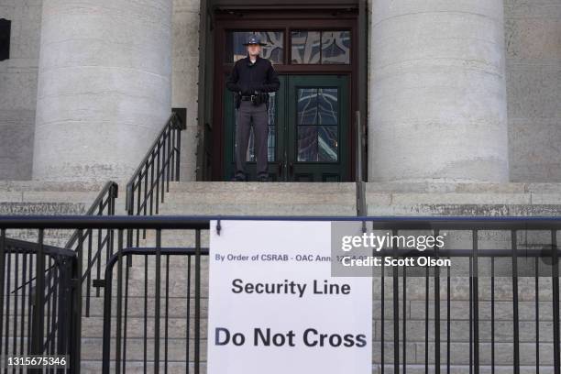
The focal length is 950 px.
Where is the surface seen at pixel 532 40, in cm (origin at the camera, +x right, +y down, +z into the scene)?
(423, -246, 1602)

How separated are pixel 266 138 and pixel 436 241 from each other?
7404 millimetres

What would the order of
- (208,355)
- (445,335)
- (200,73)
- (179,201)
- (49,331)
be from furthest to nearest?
(200,73), (179,201), (445,335), (49,331), (208,355)

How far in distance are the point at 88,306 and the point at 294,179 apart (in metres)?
9.53

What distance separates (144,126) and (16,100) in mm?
4688

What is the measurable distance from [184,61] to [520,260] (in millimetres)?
8583

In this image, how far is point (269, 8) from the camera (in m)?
17.2

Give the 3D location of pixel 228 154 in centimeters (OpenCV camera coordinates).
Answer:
(-92, -58, 1695)

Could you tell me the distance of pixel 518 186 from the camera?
435 inches

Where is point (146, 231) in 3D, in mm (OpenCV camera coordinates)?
(-1452, 481, 10297)

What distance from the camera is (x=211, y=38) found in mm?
16156

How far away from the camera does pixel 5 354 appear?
545cm

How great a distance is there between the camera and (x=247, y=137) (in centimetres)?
1257

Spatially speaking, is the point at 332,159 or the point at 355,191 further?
the point at 332,159

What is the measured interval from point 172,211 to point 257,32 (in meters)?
7.34

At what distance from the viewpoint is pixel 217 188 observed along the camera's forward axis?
11414 millimetres

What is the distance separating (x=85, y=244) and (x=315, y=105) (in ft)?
26.7

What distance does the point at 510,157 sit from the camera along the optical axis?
15812 millimetres

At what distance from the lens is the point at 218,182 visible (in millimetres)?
11562

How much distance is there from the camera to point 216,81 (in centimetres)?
1731

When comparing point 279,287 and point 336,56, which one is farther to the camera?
point 336,56

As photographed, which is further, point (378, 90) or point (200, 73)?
point (200, 73)

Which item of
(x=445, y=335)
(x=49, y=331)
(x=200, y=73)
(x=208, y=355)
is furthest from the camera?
(x=200, y=73)
